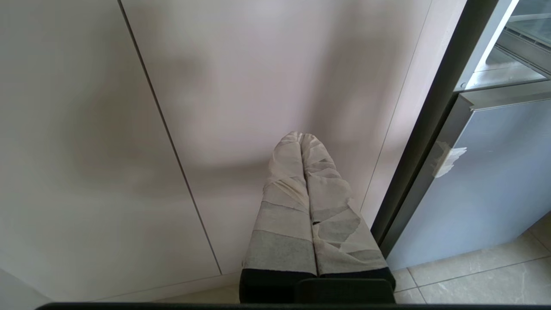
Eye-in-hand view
From this vantage point, how far off is point (48,210)? -> The depth is 0.586 m.
Is point (391,113) nearer to the point the photo was taken from than point (441,30)? -> no
I want to know how far point (157,177) is from the camera. -> 0.592 m, roughly.
